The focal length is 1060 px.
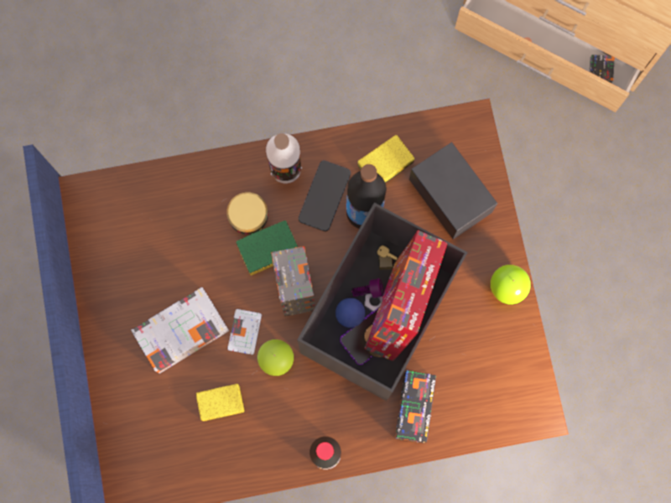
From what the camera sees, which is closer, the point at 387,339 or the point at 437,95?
the point at 387,339

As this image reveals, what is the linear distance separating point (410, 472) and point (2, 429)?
3.853 ft

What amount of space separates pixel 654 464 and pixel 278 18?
1.75 metres

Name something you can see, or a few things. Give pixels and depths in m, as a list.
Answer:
- box (452, 190): 2.163 m
- bolt (370, 289): 2.141 m

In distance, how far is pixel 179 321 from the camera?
6.973 feet

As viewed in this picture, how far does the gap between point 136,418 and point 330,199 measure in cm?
60.2

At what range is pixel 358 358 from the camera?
2.15 m

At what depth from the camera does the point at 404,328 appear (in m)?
1.90

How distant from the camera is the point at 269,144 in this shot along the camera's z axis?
6.950 ft

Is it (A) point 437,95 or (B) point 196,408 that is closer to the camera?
(B) point 196,408

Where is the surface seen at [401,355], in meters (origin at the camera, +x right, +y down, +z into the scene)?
(0.135, 0.214, 2.169)

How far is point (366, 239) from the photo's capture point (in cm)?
222.1

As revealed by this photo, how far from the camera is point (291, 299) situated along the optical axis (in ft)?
6.60

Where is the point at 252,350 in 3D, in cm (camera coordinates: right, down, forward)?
(-17.1, 20.2, 217.3)

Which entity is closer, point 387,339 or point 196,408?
point 387,339

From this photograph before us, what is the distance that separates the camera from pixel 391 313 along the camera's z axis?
6.247 feet

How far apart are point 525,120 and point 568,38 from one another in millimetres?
298

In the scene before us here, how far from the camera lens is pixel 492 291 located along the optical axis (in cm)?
216.0
